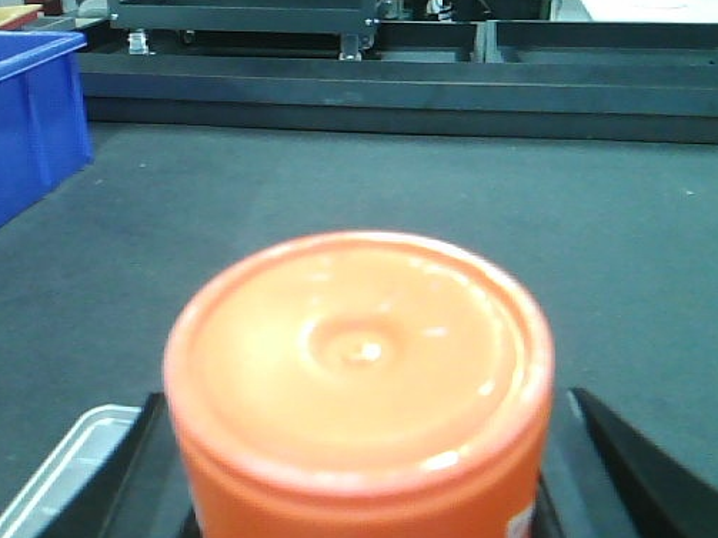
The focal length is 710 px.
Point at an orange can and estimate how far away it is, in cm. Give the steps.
Pixel: (359, 384)
Edges: (172, 421), (548, 421)
Size in pixels = 548 - 172 = 376 px
Real size ≈ 4.4 cm
Distance = focal length * real size / size in pixels = 710 * 4.4 / 376 = 8.3 cm
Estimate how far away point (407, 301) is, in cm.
9.4
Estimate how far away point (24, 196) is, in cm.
82.5
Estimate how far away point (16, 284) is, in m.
0.687
